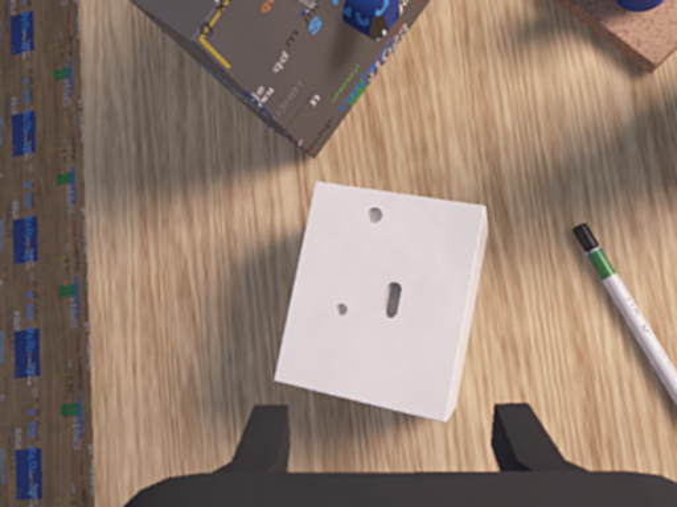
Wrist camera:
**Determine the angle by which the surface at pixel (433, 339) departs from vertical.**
90 degrees

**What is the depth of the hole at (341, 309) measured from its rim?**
4 mm

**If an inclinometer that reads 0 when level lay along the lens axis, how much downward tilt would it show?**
73 degrees

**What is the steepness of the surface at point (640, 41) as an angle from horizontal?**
0 degrees

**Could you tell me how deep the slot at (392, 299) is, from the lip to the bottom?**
8 mm

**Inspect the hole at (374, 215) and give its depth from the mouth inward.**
4 mm

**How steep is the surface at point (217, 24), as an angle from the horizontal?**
90 degrees

